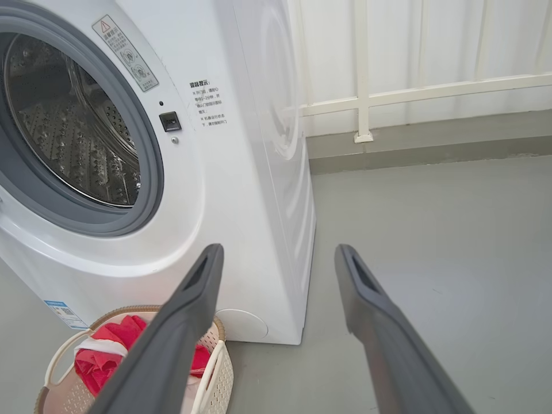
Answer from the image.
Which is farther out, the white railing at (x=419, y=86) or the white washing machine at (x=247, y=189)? The white railing
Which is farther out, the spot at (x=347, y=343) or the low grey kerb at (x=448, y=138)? The low grey kerb at (x=448, y=138)
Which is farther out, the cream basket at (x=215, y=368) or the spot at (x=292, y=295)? The spot at (x=292, y=295)
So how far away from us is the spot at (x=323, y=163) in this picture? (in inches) Approx. 49.1 inches
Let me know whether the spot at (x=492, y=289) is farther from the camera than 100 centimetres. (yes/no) No
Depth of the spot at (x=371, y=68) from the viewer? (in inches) Approx. 49.4 inches
